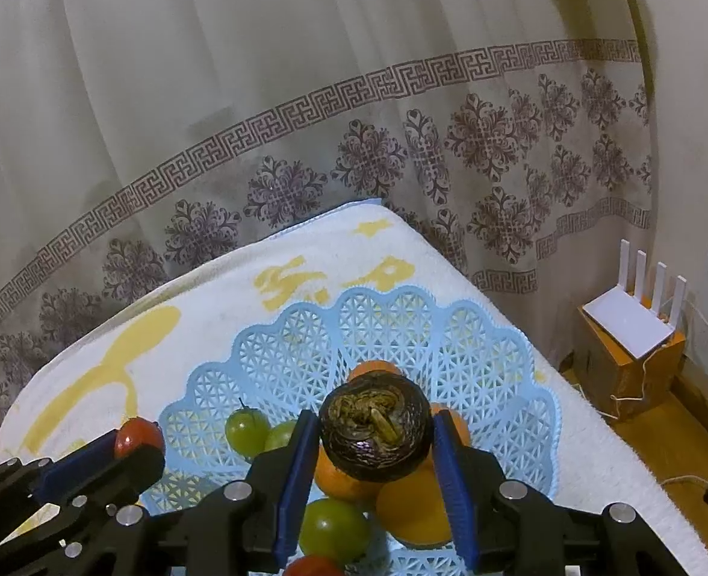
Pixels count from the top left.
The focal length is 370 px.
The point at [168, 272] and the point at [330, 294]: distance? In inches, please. 16 inches
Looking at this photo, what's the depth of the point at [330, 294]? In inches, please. 14 inches
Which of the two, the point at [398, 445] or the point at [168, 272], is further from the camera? the point at [168, 272]
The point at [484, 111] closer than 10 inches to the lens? no
